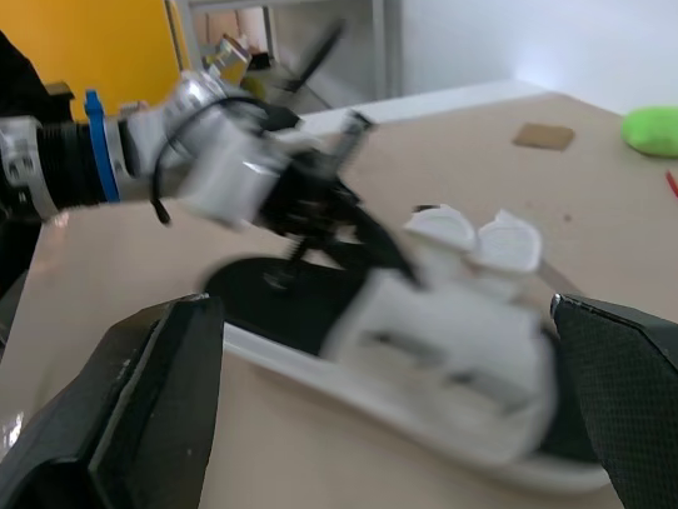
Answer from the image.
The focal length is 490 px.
3D dist pixel (10,430) to pixel (571,104) - 80.6 cm.
pixel (197,319) range from camera - 8.2 cm.
3D dist pixel (63,264) to pixel (668,482) - 49.0 cm.
